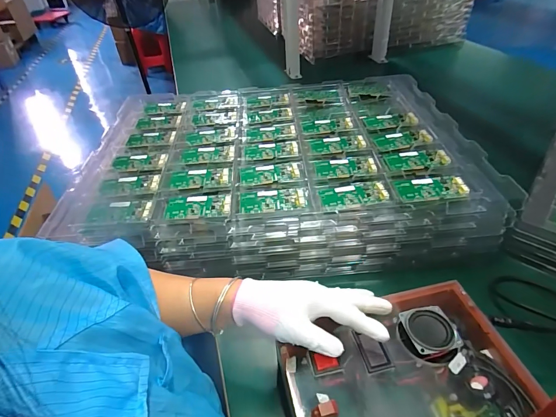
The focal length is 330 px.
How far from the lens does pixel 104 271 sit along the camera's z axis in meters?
0.263

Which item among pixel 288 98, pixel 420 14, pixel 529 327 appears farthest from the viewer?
pixel 420 14

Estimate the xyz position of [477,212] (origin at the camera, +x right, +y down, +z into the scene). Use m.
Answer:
(0.270, 0.006, 0.451)

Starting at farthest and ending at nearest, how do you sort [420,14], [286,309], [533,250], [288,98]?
1. [420,14]
2. [288,98]
3. [533,250]
4. [286,309]

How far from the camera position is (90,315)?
0.222 meters

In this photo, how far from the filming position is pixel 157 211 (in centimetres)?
50.8

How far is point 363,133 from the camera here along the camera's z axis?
61.3 cm

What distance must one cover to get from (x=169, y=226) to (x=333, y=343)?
0.267m

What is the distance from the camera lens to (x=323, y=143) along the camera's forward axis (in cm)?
60.4

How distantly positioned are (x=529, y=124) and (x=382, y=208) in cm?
65.6

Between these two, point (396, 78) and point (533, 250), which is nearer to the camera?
point (533, 250)

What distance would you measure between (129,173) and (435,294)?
1.653 feet

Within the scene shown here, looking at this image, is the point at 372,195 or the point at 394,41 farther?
the point at 394,41

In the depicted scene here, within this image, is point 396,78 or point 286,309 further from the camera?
point 396,78

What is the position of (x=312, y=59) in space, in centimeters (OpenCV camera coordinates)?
(13.6, -58.6, 130.1)

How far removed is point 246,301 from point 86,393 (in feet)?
0.601

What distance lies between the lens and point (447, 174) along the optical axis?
50.9 cm

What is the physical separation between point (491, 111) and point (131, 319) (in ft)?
3.347

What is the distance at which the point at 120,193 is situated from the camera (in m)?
0.530

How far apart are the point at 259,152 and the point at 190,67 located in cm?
129.3

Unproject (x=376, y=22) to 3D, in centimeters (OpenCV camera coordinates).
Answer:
(37.0, -69.6, 124.3)

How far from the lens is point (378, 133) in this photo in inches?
24.15

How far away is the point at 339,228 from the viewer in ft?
1.525
